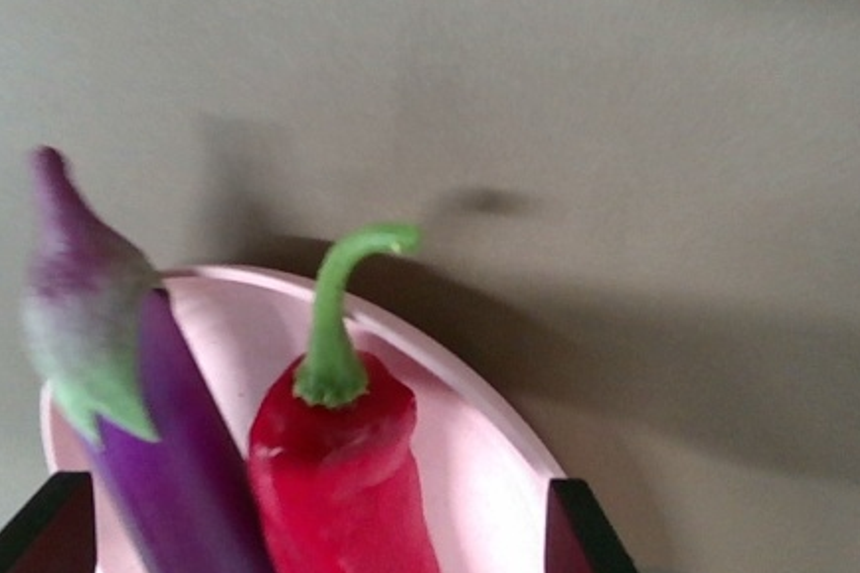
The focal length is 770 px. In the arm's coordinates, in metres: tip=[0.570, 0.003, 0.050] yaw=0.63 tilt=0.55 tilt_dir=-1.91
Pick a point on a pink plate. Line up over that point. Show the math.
Pink plate: pixel (485, 463)
Going straight down, the gripper lands at: (351, 484)
Gap right in the image ≈ 0.020 m
Gap up in the image ≈ -0.016 m (measured in the arm's xy plane; from this camera angle, the point appears above the landing spot)
Image right, in the arm's axes = (cos(yaw), sin(yaw)) = (cos(0.63), sin(0.63)) = (0.808, 0.589)
Image up, in the arm's axes = (-sin(yaw), cos(yaw)) = (-0.589, 0.808)
Move = gap right · image right + gap up · image up = 0.020 · (0.808, 0.589) + (-0.016) · (-0.589, 0.808) = (0.026, -0.001) m
New position = tip + move = (0.570, 0.003) + (0.026, -0.001) = (0.596, 0.002) m
Distance to move = √(0.026² + (-0.001)²) = 0.026 m
Already lined up (within 0.02 m)? 0.026 ≥ 0.02, so no
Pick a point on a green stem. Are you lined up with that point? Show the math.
Green stem: pixel (331, 378)
Going straight down, the gripper lands at: (351, 484)
Gap right in the image ≈ -0.006 m
Gap up in the image ≈ 0.024 m
Image right, in the arm's axes = (cos(yaw), sin(yaw)) = (cos(0.63), sin(0.63)) = (0.808, 0.589)
Image up, in the arm's axes = (-sin(yaw), cos(yaw)) = (-0.589, 0.808)
Move = gap right · image right + gap up · image up = -0.006 · (0.808, 0.589) + 0.024 · (-0.589, 0.808) = (-0.019, 0.016) m
New position = tip + move = (0.570, 0.003) + (-0.019, 0.016) = (0.551, 0.019) m
Distance to move = √((-0.019)² + 0.016²) = 0.025 m
Lined up (within 0.02 m)? 0.025 ≥ 0.02, so no
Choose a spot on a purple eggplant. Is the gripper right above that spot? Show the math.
Purple eggplant: pixel (111, 354)
Going straight down, the gripper lands at: (351, 484)
Gap right in the image ≈ -0.054 m
Gap up in the image ≈ 0.028 m
Image right, in the arm's axes = (cos(yaw), sin(yaw)) = (cos(0.63), sin(0.63)) = (0.808, 0.589)
Image up, in the arm's axes = (-sin(yaw), cos(yaw)) = (-0.589, 0.808)
Move = gap right · image right + gap up · image up = -0.054 · (0.808, 0.589) + 0.028 · (-0.589, 0.808) = (-0.060, -0.009) m
New position = tip + move = (0.570, 0.003) + (-0.060, -0.009) = (0.510, -0.006) m
Distance to move = √((-0.060)² + (-0.009)²) = 0.061 m
Lined up (within 0.02 m)? 0.061 ≥ 0.02, so no
